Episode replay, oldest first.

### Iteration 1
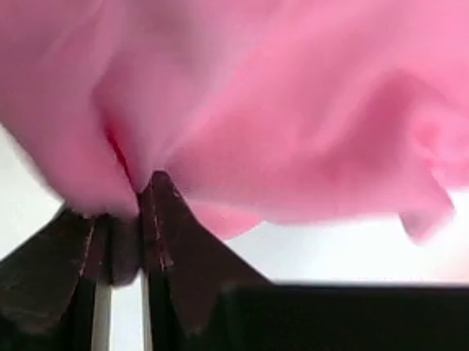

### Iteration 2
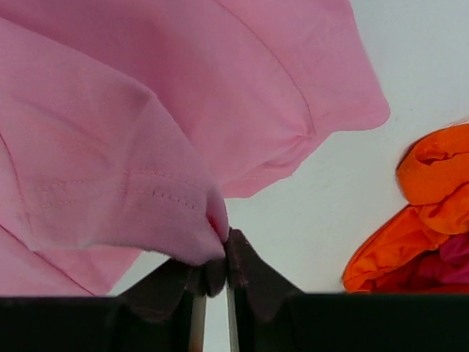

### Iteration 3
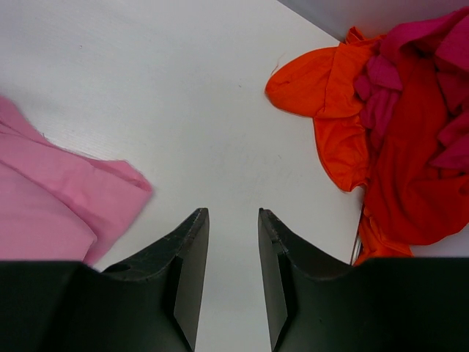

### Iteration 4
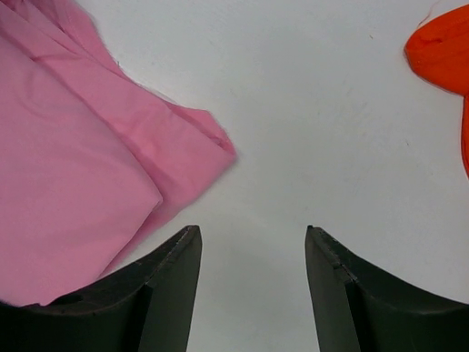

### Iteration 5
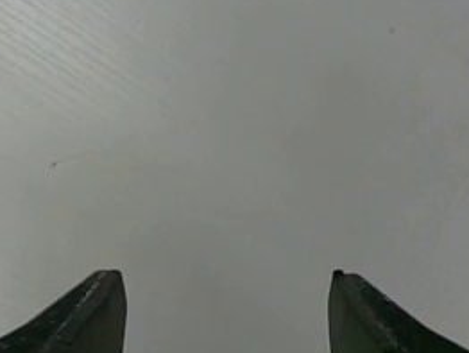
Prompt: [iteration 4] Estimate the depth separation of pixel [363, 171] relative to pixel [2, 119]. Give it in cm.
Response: 6.3

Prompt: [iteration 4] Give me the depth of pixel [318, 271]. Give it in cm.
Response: 12.0

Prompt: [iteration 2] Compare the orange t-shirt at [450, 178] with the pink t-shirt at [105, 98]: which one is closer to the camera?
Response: pink t-shirt

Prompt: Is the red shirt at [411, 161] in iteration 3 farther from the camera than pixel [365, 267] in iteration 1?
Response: yes

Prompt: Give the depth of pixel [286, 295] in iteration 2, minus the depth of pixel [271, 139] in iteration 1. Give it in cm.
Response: -9.1

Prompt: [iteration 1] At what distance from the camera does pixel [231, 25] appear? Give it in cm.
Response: 13.0

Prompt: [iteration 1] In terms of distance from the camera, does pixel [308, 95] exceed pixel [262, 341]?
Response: yes

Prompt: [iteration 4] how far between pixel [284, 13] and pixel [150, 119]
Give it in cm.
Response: 17.3

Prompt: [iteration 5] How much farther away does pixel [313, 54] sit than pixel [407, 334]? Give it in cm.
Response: 23.2

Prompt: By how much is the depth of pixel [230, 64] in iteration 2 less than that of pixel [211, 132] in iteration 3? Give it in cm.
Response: 21.7

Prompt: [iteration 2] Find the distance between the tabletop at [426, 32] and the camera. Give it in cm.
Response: 22.8

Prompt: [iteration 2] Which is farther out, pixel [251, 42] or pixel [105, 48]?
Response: pixel [251, 42]

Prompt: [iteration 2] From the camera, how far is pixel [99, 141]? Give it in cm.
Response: 17.6

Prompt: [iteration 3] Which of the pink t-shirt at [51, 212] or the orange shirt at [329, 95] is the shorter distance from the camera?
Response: pink t-shirt

